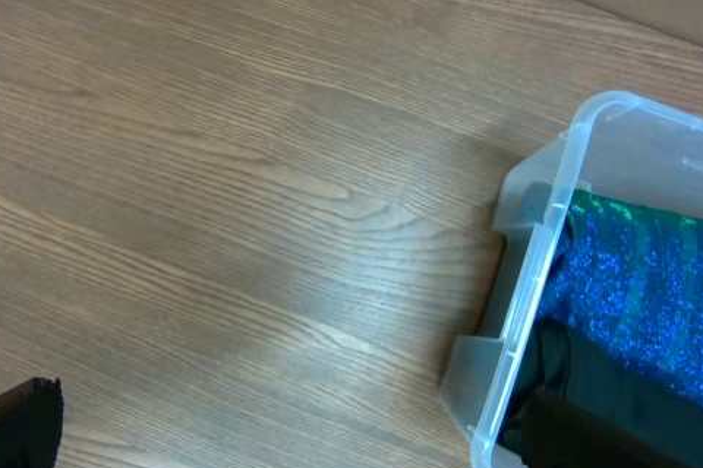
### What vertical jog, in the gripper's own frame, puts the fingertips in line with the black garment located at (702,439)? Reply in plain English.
218 millimetres down in the tool frame.

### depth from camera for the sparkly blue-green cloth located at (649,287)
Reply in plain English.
Depth: 377 millimetres.

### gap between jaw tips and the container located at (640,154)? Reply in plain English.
385 millimetres away.

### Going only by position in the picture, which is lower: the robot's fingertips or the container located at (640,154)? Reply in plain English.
In the picture, the robot's fingertips appear lower than the container located at (640,154).

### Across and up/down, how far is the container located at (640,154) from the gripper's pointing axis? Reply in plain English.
Move 265 millimetres right and 27 millimetres down.

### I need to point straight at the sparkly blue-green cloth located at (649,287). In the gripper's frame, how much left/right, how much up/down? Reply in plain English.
Shift 288 millimetres right and 129 millimetres down.

